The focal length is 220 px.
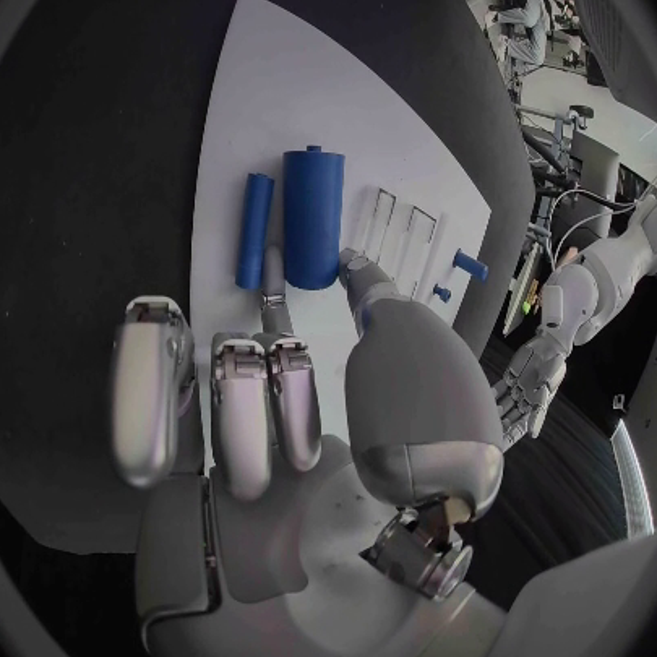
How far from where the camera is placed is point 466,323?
0.412 metres

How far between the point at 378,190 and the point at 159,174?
14.7 centimetres

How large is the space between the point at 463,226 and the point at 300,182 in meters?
0.240

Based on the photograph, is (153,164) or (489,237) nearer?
(153,164)

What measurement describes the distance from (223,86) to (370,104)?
0.099 meters

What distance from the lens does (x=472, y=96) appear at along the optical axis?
0.168m

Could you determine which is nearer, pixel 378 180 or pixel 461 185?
pixel 378 180

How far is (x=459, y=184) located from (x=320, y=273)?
0.215 m

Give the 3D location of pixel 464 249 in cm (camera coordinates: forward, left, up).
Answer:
(26.1, -19.1, 8.6)

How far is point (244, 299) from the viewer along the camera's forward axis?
0.131 metres

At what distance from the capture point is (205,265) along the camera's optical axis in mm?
109

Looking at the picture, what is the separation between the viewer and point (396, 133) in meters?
0.139

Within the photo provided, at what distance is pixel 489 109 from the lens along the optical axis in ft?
0.631

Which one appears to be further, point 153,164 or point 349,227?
point 349,227

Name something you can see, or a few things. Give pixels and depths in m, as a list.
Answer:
- cylinder (312, 218): 0.105 m
- thin blue rod (255, 231): 0.104 m

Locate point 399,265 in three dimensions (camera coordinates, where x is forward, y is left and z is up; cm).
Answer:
(17.4, -6.0, 4.2)

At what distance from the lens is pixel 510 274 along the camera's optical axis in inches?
21.03

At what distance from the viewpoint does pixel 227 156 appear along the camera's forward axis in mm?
92
